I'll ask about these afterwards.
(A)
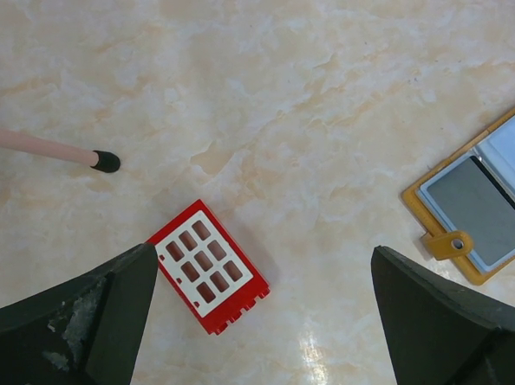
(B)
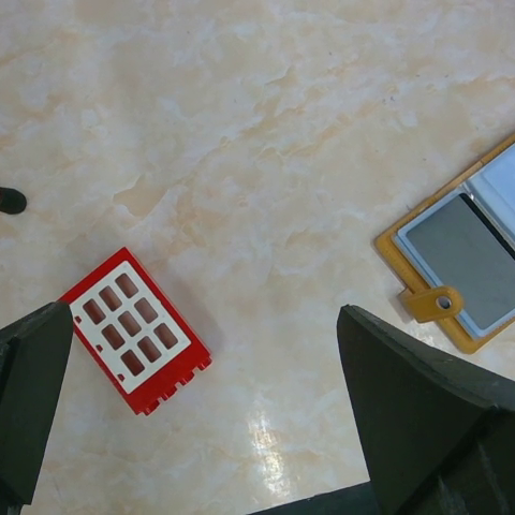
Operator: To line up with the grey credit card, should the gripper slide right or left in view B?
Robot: right
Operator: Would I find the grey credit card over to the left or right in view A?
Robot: right
